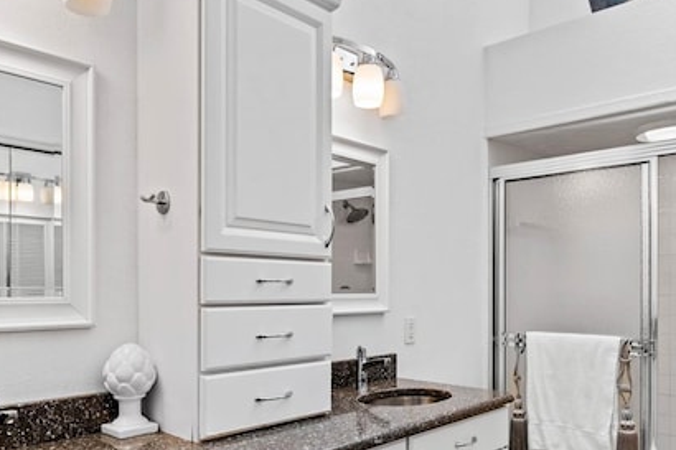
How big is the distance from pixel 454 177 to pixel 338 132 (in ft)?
2.68

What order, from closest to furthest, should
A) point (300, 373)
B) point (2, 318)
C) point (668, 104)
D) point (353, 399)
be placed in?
point (2, 318)
point (300, 373)
point (353, 399)
point (668, 104)

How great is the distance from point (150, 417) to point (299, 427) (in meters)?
0.40

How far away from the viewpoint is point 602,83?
2.75 metres

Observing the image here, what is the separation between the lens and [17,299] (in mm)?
1425

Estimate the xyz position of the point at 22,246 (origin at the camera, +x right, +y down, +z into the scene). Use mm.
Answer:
(-763, 55, 1441)

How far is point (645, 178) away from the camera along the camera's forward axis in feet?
8.67

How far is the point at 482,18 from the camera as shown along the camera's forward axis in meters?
3.18

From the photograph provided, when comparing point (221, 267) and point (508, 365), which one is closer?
point (221, 267)

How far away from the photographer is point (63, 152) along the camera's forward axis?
1.54 m

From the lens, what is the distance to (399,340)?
97.4 inches

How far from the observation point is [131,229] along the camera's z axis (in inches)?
65.0

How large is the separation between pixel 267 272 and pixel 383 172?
3.27 feet

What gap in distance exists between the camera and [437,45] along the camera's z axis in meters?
2.84

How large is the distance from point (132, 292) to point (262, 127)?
580 millimetres

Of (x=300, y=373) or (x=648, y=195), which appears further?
(x=648, y=195)

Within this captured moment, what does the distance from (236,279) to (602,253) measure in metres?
1.94

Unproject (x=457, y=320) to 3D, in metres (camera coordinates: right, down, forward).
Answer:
(0.58, 0.46, 2.82)

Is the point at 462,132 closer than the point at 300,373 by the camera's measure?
No

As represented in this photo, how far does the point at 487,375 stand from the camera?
2959 millimetres

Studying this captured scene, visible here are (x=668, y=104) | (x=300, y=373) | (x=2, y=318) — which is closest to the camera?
(x=2, y=318)

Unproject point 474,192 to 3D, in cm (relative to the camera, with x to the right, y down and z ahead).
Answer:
(69, -16, 300)

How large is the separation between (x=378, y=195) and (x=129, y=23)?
1139 millimetres
